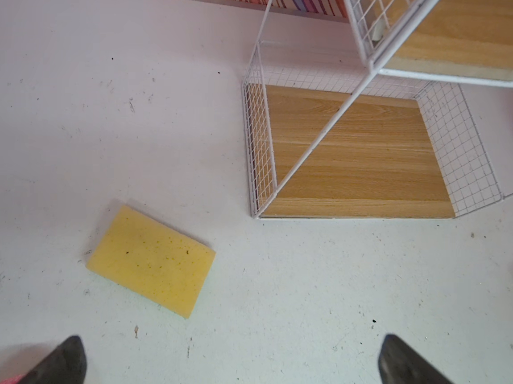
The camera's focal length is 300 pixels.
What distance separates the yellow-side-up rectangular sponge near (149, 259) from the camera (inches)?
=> 12.2 inches
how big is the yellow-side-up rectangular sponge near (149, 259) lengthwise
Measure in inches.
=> 4.4 inches
